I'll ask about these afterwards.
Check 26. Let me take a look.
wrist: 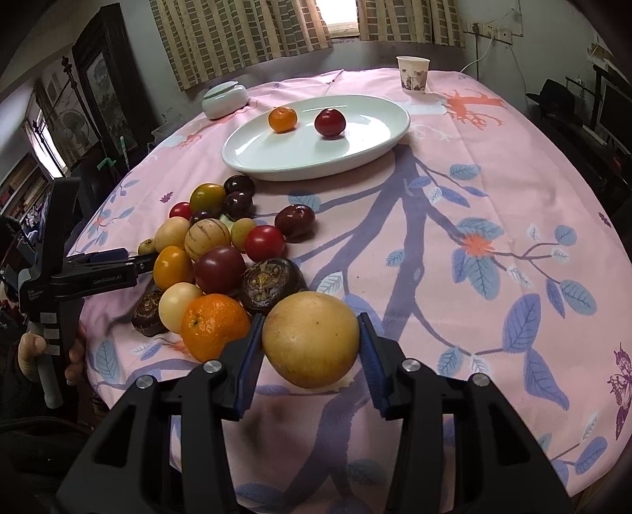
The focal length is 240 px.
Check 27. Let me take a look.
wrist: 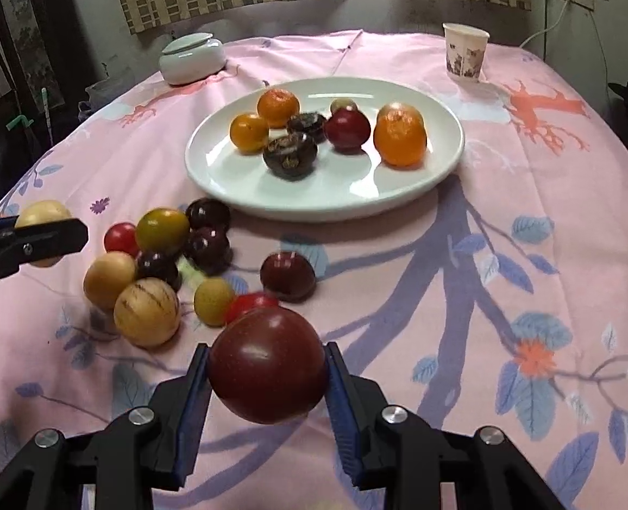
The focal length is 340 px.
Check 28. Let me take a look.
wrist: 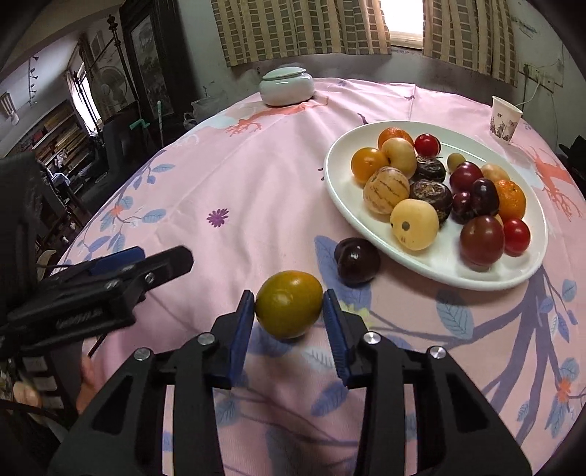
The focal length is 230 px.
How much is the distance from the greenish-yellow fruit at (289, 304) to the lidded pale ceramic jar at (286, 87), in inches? 19.7
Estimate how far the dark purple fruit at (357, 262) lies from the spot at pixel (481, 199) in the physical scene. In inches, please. 4.5
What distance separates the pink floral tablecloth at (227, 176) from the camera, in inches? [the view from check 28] 11.2
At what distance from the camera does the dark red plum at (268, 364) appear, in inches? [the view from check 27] 3.8
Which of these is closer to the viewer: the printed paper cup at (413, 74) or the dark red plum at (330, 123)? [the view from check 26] dark red plum
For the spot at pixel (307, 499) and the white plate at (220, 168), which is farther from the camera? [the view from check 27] white plate at (220, 168)
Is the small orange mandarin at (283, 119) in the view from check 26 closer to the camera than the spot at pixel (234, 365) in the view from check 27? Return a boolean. False
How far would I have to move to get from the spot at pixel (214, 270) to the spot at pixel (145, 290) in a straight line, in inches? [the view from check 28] 3.4
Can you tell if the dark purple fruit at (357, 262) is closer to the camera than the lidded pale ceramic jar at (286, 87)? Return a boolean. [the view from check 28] True
